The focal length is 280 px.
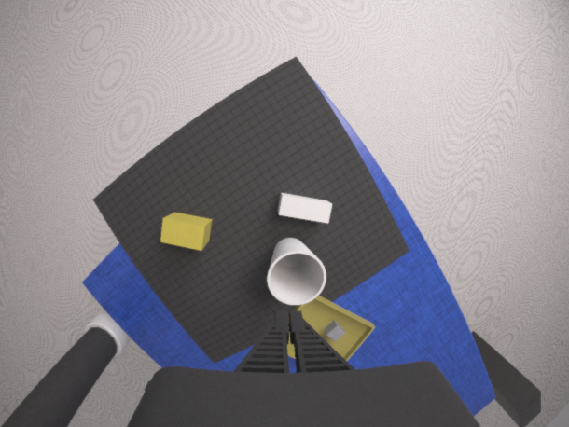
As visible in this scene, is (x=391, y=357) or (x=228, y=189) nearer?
(x=228, y=189)

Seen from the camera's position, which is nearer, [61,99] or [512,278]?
[61,99]

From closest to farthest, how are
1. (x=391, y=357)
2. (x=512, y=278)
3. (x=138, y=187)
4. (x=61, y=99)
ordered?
(x=138, y=187), (x=391, y=357), (x=61, y=99), (x=512, y=278)

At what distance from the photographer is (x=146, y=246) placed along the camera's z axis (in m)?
0.432

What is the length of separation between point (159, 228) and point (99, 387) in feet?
5.081

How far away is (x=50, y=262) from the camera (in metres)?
1.063

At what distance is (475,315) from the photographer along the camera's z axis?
4.148ft

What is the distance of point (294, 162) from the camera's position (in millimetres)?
427

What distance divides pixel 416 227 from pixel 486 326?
1430 mm

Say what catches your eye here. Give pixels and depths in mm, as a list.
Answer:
- cup [295,273]: 427 mm
- block [304,208]: 400 mm
- tray [343,317]: 473 mm

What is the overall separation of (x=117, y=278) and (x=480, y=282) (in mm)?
1583

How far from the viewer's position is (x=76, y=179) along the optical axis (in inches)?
39.88

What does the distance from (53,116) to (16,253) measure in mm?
786

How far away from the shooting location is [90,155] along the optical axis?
1.002 meters

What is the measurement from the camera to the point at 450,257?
3.895ft

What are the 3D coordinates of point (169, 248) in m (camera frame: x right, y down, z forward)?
(-0.188, 0.057, 0.435)

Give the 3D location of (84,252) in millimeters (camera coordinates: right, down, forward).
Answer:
(-919, 178, 1068)

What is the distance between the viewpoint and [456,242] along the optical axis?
117.7 centimetres
